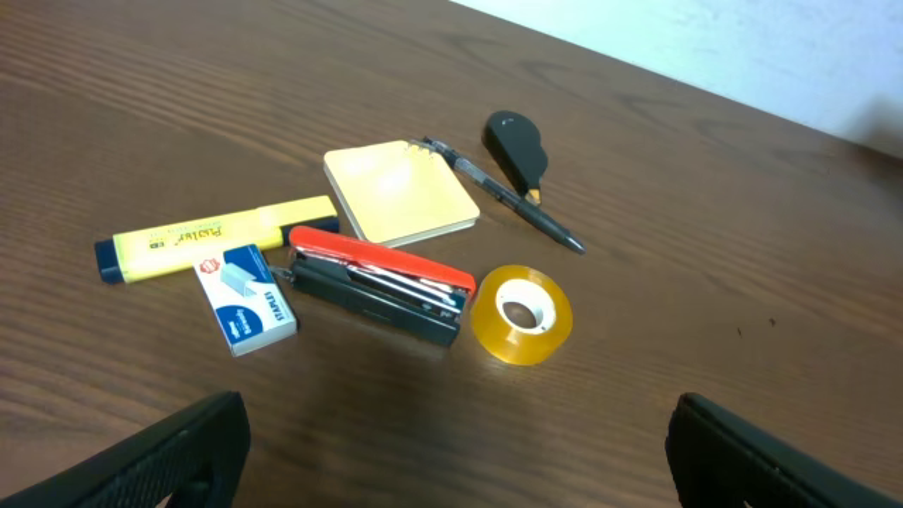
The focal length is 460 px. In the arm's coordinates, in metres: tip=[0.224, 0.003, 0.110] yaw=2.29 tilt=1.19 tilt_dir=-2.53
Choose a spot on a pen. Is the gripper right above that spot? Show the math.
Pen: at (534, 216)
Spot straight below the gripper: below the picture
Offset right in the picture ≈ 0.089 m
Offset up in the picture ≈ 0.196 m
Picture right, in the arm's axes = (cos(yaw), sin(yaw)) = (cos(2.29), sin(2.29)) = (-0.659, 0.752)
Picture up, in the arm's axes = (-sin(yaw), cos(yaw)) = (-0.752, -0.659)
Move = offset right × picture right + offset up × picture up = 0.089 × (-0.659, 0.752) + 0.196 × (-0.752, -0.659) = (-0.206, -0.062) m
Target = tip + move = (0.224, 0.003) + (-0.206, -0.062) = (0.018, -0.059) m
Distance to move = √((-0.206)² + (-0.062)²) = 0.215 m
Lined up (within 0.02 m)? 0.215 ≥ 0.02, so no
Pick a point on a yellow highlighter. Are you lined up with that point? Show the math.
Yellow highlighter: at (143, 254)
Spot straight below the gripper: below the picture
Offset right in the picture ≈ -0.125 m
Offset up in the picture ≈ 0.106 m
Picture right, in the arm's axes = (cos(yaw), sin(yaw)) = (cos(2.29), sin(2.29)) = (-0.659, 0.752)
Picture up, in the arm's axes = (-sin(yaw), cos(yaw)) = (-0.752, -0.659)
Move = offset right × picture right + offset up × picture up = -0.125 × (-0.659, 0.752) + 0.106 × (-0.752, -0.659) = (0.003, -0.164) m
Target = tip + move = (0.224, 0.003) + (0.003, -0.164) = (0.227, -0.161) m
Distance to move = √(0.003² + (-0.164)²) = 0.164 m
Lined up (within 0.02 m)? 0.164 ≥ 0.02, so no
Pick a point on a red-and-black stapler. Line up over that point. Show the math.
Red-and-black stapler: at (392, 287)
Spot straight below the gripper: below the picture
Offset right in the picture ≈ -0.004 m
Offset up in the picture ≈ 0.109 m
Picture right, in the arm's axes = (cos(yaw), sin(yaw)) = (cos(2.29), sin(2.29)) = (-0.659, 0.752)
Picture up, in the arm's axes = (-sin(yaw), cos(yaw)) = (-0.752, -0.659)
Move = offset right × picture right + offset up × picture up = -0.004 × (-0.659, 0.752) + 0.109 × (-0.752, -0.659) = (-0.079, -0.075) m
Target = tip + move = (0.224, 0.003) + (-0.079, -0.075) = (0.145, -0.072) m
Distance to move = √((-0.079)² + (-0.075)²) = 0.109 m
Lined up to begin with (within 0.02 m)? 0.109 ≥ 0.02, so no
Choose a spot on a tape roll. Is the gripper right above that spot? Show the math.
Tape roll: at (522, 345)
Spot straight below the gripper: below the picture
Offset right in the picture ≈ 0.068 m
Offset up in the picture ≈ 0.088 m
Picture right, in the arm's axes = (cos(yaw), sin(yaw)) = (cos(2.29), sin(2.29)) = (-0.659, 0.752)
Picture up, in the arm's axes = (-sin(yaw), cos(yaw)) = (-0.752, -0.659)
Move = offset right × picture right + offset up × picture up = 0.068 × (-0.659, 0.752) + 0.088 × (-0.752, -0.659) = (-0.111, -0.007) m
Target = tip + move = (0.224, 0.003) + (-0.111, -0.007) = (0.113, -0.004) m
Distance to move = √((-0.111)² + (-0.007)²) = 0.111 m
Lined up (within 0.02 m)? 0.111 ≥ 0.02, so no
